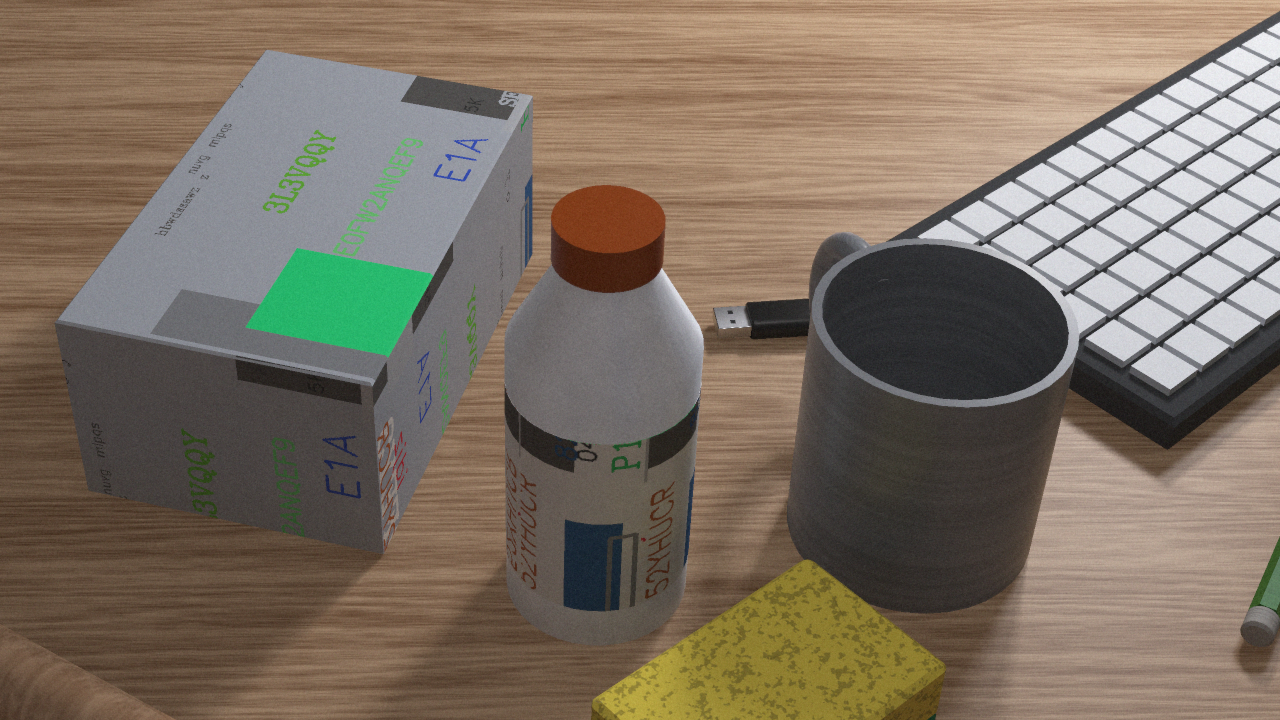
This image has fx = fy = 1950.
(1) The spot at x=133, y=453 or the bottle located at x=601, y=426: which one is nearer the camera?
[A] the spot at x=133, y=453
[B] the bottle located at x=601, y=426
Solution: [B]
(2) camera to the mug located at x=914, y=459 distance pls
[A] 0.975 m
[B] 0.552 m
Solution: [B]
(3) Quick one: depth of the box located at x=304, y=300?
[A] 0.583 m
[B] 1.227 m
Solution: [A]
